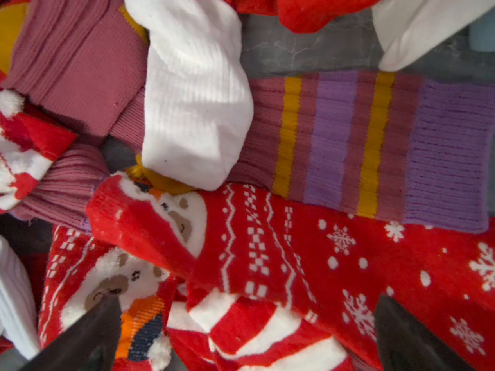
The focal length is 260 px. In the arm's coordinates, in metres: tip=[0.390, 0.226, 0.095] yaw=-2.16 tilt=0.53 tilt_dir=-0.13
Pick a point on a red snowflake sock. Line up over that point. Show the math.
Red snowflake sock: pixel (314, 260)
Spot straight below the gripper: (251, 301)
Error right in the picture ≈ 0.024 m
Error up in the picture ≈ 0.002 m
Picture right, in the arm's axes = (cos(yaw), sin(yaw)) = (cos(-2.16), sin(-2.16)) = (-0.556, -0.831)
Picture up, in the arm's axes = (-sin(yaw), cos(yaw)) = (0.831, -0.556)
Move = error right × picture right + error up × picture up = 0.024 × (-0.556, -0.831) + 0.002 × (0.831, -0.556) = (-0.012, -0.021) m
Target = tip + move = (0.390, 0.226) + (-0.012, -0.021) = (0.378, 0.205) m
Distance to move = √((-0.012)² + (-0.021)²) = 0.024 m
Already lined up (within 0.02 m)? 0.024 ≥ 0.02, so no
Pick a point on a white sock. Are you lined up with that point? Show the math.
White sock: pixel (199, 103)
Spot straight below the gripper: (251, 301)
Error right in the picture ≈ -0.040 m
Error up in the picture ≈ 0.083 m
Picture right, in the arm's axes = (cos(yaw), sin(yaw)) = (cos(-2.16), sin(-2.16)) = (-0.556, -0.831)
Picture up, in the arm's axes = (-sin(yaw), cos(yaw)) = (0.831, -0.556)
Move = error right × picture right + error up × picture up = -0.040 × (-0.556, -0.831) + 0.083 × (0.831, -0.556) = (0.091, -0.013) m
Target = tip + move = (0.390, 0.226) + (0.091, -0.013) = (0.481, 0.213) m
Distance to move = √(0.091² + (-0.013)²) = 0.092 m
Lined up (within 0.02 m)? 0.092 ≥ 0.02, so no
